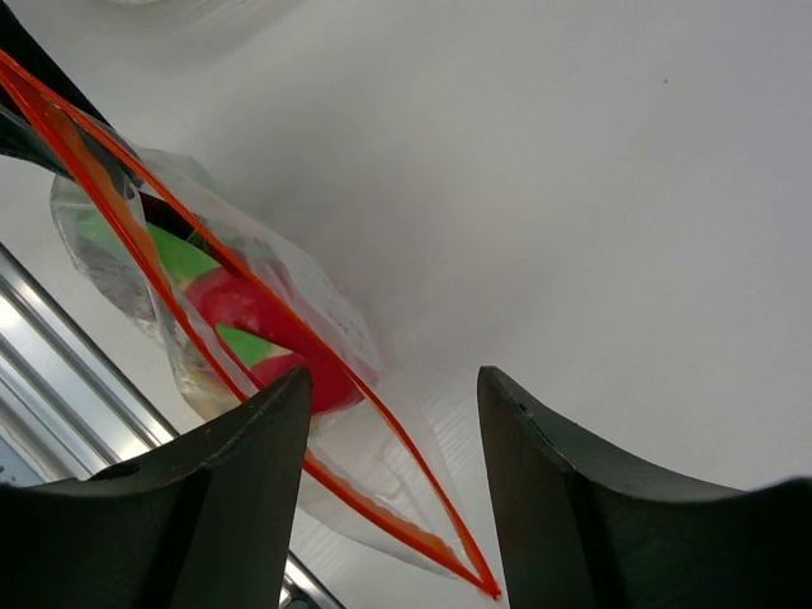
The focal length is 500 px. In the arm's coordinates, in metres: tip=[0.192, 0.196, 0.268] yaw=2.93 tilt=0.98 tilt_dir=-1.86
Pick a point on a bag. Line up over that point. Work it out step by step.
Bag: at (241, 307)
Going straight down, the gripper lands at: (359, 367)
Error right in the picture ≈ -0.065 m
Error up in the picture ≈ 0.030 m
Picture right, in the arm's axes = (cos(yaw), sin(yaw)) = (cos(2.93), sin(2.93)) = (-0.978, 0.210)
Picture up, in the arm's axes = (-sin(yaw), cos(yaw)) = (-0.210, -0.978)
Move = error right · picture right + error up · picture up = -0.065 · (-0.978, 0.210) + 0.030 · (-0.210, -0.978) = (0.057, -0.043) m
Target = tip + move = (0.192, 0.196) + (0.057, -0.043) = (0.249, 0.153) m
Length of the move = √(0.057² + (-0.043)²) = 0.071 m
Lined up before moving (within 0.02 m)? 0.071 ≥ 0.02, so no
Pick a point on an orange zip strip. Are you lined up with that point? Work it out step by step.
Orange zip strip: at (52, 123)
Going straight down, the gripper lands at: (359, 367)
Error right in the picture ≈ -0.084 m
Error up in the picture ≈ 0.060 m
Picture right, in the arm's axes = (cos(yaw), sin(yaw)) = (cos(2.93), sin(2.93)) = (-0.978, 0.210)
Picture up, in the arm's axes = (-sin(yaw), cos(yaw)) = (-0.210, -0.978)
Move = error right · picture right + error up · picture up = -0.084 · (-0.978, 0.210) + 0.060 · (-0.210, -0.978) = (0.070, -0.076) m
Target = tip + move = (0.192, 0.196) + (0.070, -0.076) = (0.262, 0.120) m
Length of the move = √(0.070² + (-0.076)²) = 0.103 m
Lined up (within 0.02 m)? 0.103 ≥ 0.02, so no
